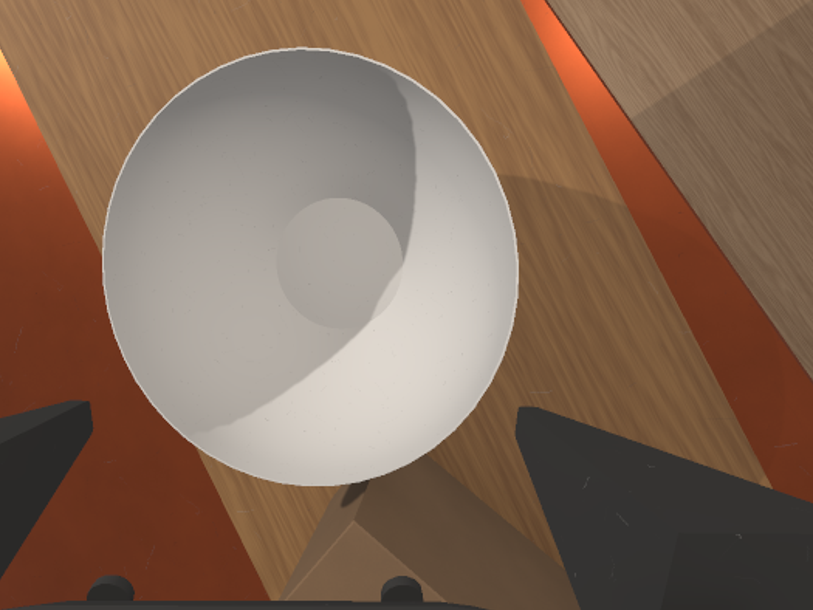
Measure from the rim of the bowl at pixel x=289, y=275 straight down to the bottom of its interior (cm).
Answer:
8.4
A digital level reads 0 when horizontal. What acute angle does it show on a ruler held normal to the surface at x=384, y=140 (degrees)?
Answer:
43
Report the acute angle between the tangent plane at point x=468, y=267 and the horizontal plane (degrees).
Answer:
49
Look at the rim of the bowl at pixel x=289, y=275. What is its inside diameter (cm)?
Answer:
20.6
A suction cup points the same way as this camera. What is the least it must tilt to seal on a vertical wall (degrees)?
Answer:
78
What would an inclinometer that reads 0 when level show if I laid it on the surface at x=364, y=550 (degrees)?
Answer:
0
